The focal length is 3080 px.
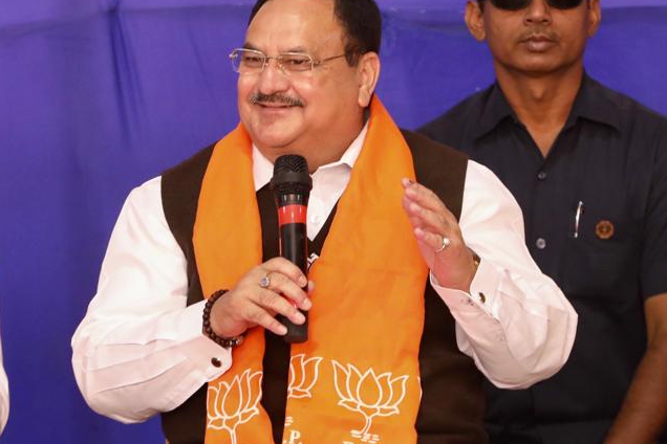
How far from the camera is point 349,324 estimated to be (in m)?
7.03

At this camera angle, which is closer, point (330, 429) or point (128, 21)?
point (330, 429)

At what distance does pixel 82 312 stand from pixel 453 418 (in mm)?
3152

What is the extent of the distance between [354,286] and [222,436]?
18.8 inches

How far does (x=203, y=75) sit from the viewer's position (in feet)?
33.2

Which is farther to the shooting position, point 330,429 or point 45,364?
point 45,364

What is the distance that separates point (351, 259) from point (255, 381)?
1.29 feet

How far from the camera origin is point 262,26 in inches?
290

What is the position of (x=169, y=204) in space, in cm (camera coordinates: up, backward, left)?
(4, -746, 40)

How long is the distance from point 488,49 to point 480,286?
364 centimetres

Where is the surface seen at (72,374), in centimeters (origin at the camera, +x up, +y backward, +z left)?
(-50, -1006, 85)

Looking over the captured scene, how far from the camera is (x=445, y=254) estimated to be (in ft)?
21.4

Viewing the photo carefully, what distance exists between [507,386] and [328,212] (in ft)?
1.98

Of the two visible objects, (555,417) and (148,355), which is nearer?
(148,355)

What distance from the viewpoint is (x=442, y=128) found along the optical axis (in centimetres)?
910

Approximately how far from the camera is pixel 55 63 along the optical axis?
10045 millimetres

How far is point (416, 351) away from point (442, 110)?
325 centimetres

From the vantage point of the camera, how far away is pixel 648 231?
8691mm

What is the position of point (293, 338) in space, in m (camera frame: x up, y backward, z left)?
(-0.24, -6.36, 0.08)

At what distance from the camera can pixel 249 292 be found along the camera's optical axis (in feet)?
21.1

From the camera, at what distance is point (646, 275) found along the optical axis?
8.61 m
